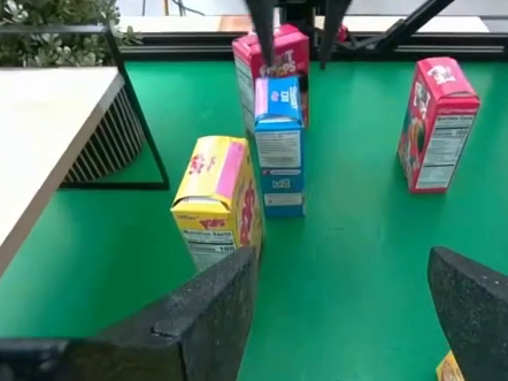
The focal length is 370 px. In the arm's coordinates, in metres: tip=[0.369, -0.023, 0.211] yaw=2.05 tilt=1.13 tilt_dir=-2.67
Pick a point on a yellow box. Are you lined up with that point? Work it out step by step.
Yellow box: at (446, 372)
Spot straight below the gripper: below the image
Offset right in the image ≈ 0.091 m
Offset up in the image ≈ 0.036 m
Image right, in the arm's axes = (cos(yaw), sin(yaw)) = (cos(2.05), sin(2.05)) = (-0.461, 0.887)
Image up, in the arm's axes = (-sin(yaw), cos(yaw)) = (-0.887, -0.461)
Move = offset right × image right + offset up × image up = 0.091 × (-0.461, 0.887) + 0.036 × (-0.887, -0.461) = (-0.074, 0.064) m
Goal = tip + move = (0.369, -0.023) + (-0.074, 0.064) = (0.295, 0.041) m
Distance to move = √((-0.074)² + 0.064²) = 0.098 m
Lined up (within 0.02 m)? 0.098 ≥ 0.02, so no
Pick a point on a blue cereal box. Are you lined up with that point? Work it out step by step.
Blue cereal box: at (279, 129)
Spot straight below the gripper: below the image
Offset right in the image ≈ -0.034 m
Offset up in the image ≈ 0.187 m
Image right, in the arm's axes = (cos(yaw), sin(yaw)) = (cos(2.05), sin(2.05)) = (-0.461, 0.887)
Image up, in the arm's axes = (-sin(yaw), cos(yaw)) = (-0.887, -0.461)
Move = offset right × image right + offset up × image up = -0.034 × (-0.461, 0.887) + 0.187 × (-0.887, -0.461) = (-0.150, -0.116) m
Goal = tip + move = (0.369, -0.023) + (-0.150, -0.116) = (0.219, -0.139) m
Distance to move = √((-0.150)² + (-0.116)²) = 0.190 m
Lined up (within 0.02 m)? 0.190 ≥ 0.02, so no
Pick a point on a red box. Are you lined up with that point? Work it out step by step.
Red box: at (290, 39)
Spot straight below the gripper: below the image
Offset right in the image ≈ -0.030 m
Offset up in the image ≈ 0.335 m
Image right, in the arm's axes = (cos(yaw), sin(yaw)) = (cos(2.05), sin(2.05)) = (-0.461, 0.887)
Image up, in the arm's axes = (-sin(yaw), cos(yaw)) = (-0.887, -0.461)
Move = offset right × image right + offset up × image up = -0.030 × (-0.461, 0.887) + 0.335 × (-0.887, -0.461) = (-0.283, -0.181) m
Goal = tip + move = (0.369, -0.023) + (-0.283, -0.181) = (0.086, -0.204) m
Distance to move = √((-0.283)² + (-0.181)²) = 0.336 m
Lined up (within 0.02 m)? 0.336 ≥ 0.02, so no
